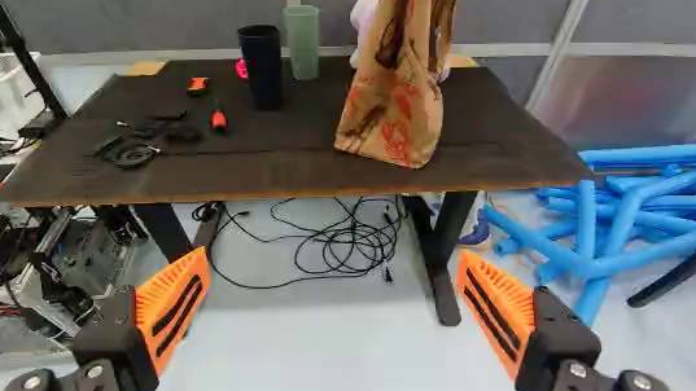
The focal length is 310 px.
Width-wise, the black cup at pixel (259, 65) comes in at 7.9 centimeters.
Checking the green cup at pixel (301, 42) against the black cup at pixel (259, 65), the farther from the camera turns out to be the green cup.
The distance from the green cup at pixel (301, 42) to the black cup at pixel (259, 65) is 17.6 centimeters.
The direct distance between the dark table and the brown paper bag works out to 27.5 centimeters.
